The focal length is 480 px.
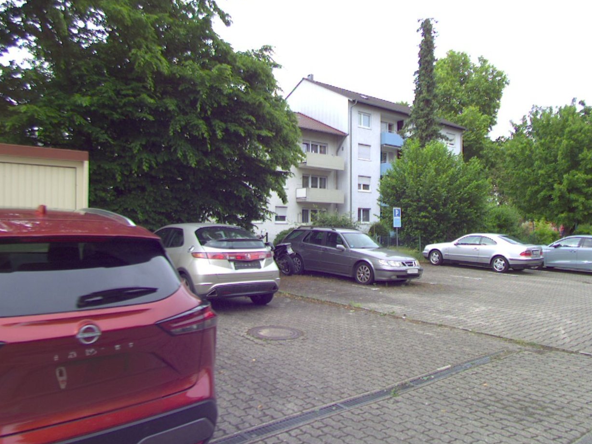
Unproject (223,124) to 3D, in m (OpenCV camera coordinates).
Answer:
(-1.72, -2.24, 11.52)

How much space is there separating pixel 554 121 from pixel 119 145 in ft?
98.1

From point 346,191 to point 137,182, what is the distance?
101ft

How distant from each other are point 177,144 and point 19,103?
3.54 m

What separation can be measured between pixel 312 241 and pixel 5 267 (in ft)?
40.6

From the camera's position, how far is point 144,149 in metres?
11.8

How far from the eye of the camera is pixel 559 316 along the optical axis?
8.47 metres

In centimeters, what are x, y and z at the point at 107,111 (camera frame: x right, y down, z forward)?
(-413, -233, 1056)

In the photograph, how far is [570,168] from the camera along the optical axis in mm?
31805

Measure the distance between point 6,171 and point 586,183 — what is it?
106ft

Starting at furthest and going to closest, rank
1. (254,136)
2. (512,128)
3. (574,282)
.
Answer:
(512,128) → (574,282) → (254,136)

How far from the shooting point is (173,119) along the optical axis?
1127cm

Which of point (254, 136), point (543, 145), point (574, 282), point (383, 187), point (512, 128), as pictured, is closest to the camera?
point (254, 136)

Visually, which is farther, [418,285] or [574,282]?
[574,282]

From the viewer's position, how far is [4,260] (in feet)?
6.97

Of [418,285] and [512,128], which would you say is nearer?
[418,285]

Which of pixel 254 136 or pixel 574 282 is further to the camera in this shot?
pixel 574 282

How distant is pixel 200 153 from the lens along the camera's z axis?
13.2 meters

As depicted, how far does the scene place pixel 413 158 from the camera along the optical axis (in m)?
23.2

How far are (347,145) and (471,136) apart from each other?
103 feet

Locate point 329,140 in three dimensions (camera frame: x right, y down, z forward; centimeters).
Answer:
(296, -691, 4222)

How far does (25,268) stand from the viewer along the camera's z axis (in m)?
2.40

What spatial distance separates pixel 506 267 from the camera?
57.0ft
